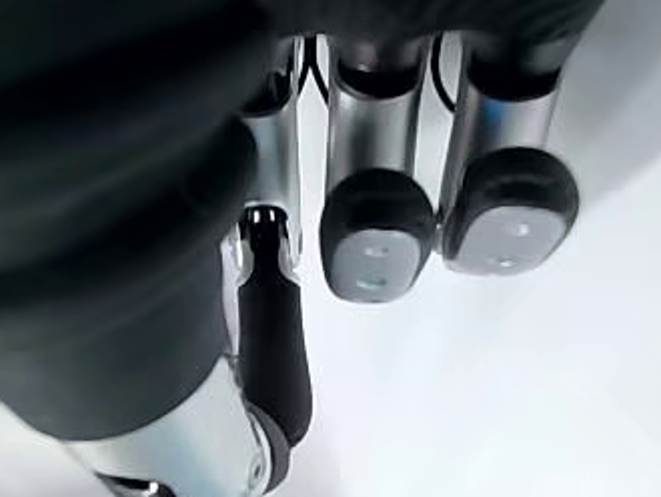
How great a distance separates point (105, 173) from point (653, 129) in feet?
0.433

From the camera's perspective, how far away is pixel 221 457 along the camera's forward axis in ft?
0.302

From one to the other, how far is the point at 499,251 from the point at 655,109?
59 mm

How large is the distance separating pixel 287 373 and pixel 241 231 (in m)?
0.036

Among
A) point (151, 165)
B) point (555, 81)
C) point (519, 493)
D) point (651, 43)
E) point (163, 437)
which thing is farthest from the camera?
point (519, 493)

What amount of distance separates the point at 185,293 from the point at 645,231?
12.9cm

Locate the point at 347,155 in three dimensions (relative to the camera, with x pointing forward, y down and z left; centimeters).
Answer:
(12.5, -1.8, -0.3)

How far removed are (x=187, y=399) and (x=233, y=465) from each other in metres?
0.024

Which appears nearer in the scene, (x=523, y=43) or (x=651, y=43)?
(x=523, y=43)

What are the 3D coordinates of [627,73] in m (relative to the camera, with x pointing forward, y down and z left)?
(0.145, -0.038, -0.065)

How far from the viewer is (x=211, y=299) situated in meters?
0.071

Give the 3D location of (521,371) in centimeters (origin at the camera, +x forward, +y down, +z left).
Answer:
(19.0, 3.9, -6.0)

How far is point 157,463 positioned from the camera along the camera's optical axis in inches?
3.26

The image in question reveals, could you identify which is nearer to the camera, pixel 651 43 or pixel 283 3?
pixel 283 3

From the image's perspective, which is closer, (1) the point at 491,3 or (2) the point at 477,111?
(1) the point at 491,3

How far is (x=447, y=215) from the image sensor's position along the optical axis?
122 mm

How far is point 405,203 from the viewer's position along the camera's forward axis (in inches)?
4.41

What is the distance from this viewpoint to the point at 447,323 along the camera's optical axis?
199mm

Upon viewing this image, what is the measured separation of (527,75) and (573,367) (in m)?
0.106

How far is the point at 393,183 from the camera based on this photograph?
0.375 ft

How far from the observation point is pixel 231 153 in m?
0.065

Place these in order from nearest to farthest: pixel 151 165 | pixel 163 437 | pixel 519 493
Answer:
pixel 151 165 → pixel 163 437 → pixel 519 493

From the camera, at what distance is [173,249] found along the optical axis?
0.200ft
